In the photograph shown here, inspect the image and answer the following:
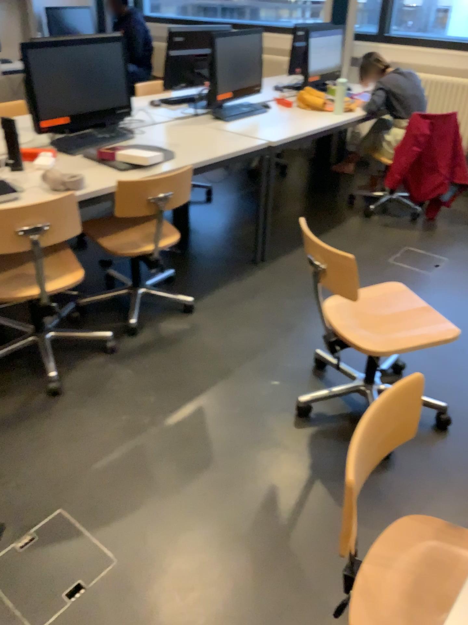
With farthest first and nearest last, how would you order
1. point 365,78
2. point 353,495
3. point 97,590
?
point 365,78, point 97,590, point 353,495

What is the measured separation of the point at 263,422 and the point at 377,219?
2381 mm

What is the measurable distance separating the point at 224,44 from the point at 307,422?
2429 millimetres

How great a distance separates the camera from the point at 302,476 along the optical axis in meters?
1.81

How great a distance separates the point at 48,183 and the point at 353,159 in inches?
115

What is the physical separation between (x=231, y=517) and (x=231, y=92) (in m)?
2.74

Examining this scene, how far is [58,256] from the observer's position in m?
2.23

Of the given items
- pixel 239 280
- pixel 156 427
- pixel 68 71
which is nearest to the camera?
pixel 156 427

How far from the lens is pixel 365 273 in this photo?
319cm

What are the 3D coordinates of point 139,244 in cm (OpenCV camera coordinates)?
(-45, -29, 251)

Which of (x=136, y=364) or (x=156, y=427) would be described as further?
(x=136, y=364)

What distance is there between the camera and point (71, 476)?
5.84 feet

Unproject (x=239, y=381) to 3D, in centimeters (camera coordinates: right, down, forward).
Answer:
(2, 32, 225)

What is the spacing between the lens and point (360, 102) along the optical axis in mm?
3588

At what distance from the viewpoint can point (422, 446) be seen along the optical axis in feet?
6.42

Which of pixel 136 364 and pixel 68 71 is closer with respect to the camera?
pixel 136 364

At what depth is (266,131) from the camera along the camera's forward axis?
3070mm

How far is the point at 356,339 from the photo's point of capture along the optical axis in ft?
5.99

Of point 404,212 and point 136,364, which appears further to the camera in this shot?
point 404,212

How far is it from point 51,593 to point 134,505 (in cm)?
34

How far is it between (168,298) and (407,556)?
6.33ft

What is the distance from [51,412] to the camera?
2.04 meters

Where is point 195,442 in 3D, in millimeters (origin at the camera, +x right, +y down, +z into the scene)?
(-140, 502, 1936)
